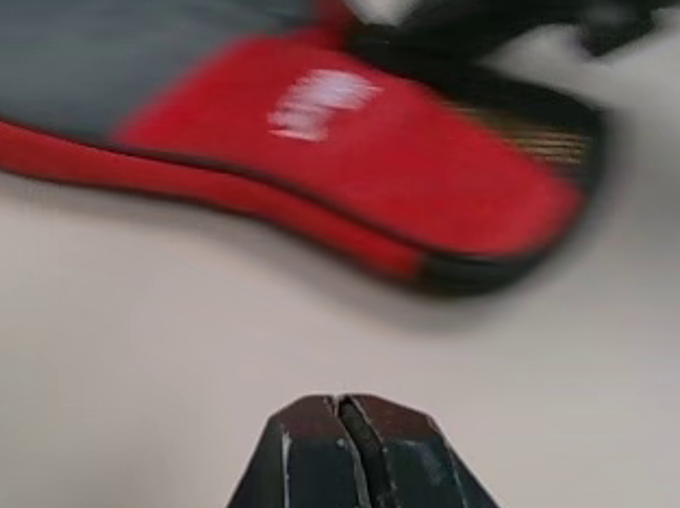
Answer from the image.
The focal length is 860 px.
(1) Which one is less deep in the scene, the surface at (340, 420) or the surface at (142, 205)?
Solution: The surface at (340, 420)
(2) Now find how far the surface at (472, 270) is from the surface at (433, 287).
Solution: Approx. 1.1 centimetres
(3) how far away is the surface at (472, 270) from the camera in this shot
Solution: Approx. 22.7 centimetres
